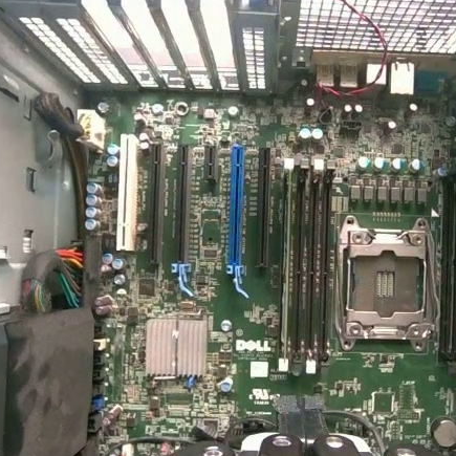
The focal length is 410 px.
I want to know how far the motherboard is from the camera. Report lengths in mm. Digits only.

318

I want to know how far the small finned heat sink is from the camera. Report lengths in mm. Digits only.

309

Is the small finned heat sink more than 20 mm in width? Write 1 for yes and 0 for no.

1

